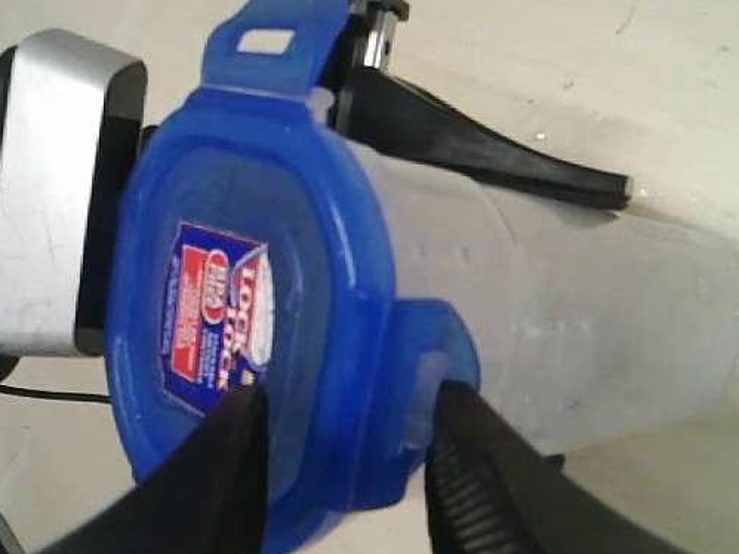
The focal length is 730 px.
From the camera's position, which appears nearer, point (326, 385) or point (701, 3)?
point (326, 385)

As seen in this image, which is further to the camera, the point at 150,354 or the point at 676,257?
the point at 676,257

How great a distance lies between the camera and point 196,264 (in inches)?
5.08

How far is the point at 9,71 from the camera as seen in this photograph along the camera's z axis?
17.1 centimetres

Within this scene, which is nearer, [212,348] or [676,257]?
[212,348]

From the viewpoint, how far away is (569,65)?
0.255 meters

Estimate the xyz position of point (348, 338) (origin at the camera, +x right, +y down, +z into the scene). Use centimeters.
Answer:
(-0.3, 0.9, 10.1)

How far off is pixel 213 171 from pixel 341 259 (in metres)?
0.037

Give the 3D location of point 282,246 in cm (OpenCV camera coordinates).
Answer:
(-1.4, -0.5, 11.3)

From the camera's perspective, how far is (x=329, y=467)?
3.99 inches

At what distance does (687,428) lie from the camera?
0.757 feet

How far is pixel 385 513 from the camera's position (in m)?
0.294

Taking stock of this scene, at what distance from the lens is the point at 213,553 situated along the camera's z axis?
0.222 ft

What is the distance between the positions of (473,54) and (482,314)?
17.6cm

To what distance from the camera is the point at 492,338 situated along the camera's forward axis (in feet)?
0.424

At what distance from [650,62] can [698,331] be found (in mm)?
95

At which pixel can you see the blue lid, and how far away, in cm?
(240, 314), 12.1 cm
